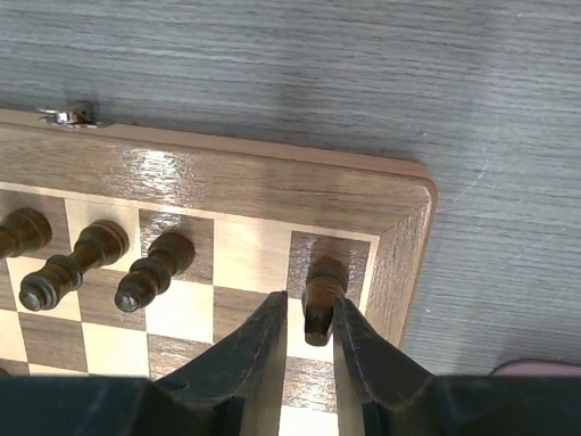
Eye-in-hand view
Prompt: Suppose the image were accidentally flipped horizontally. Would the dark pawn at 172,253 then show up to the right or left of the board square at 54,340?
Response: left

Prompt: If you reflected this image in a mirror held along its bottom edge, would the reflection show the dark pawn at 172,253 to the right or left of the board square at 54,340?
Response: right

Prompt: Rejecting the object shown higher in the frame, which of the board square at 54,340 or the dark pawn at 172,253 would be chosen?
Response: the board square

Prompt: Cropping in from just one edge, from which edge, bottom or top, would the dark pawn at 172,253 survive longer than the board square at 54,340?
Response: bottom

